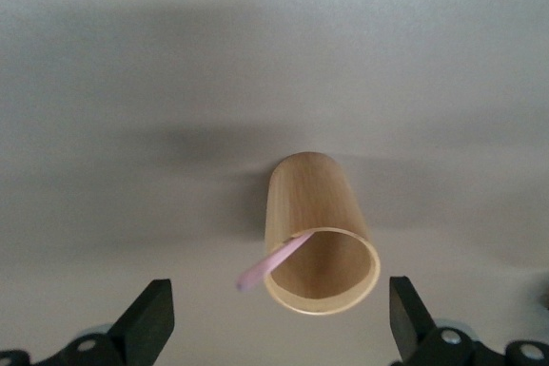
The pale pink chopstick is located 0.6in from the end effector's fingertips.
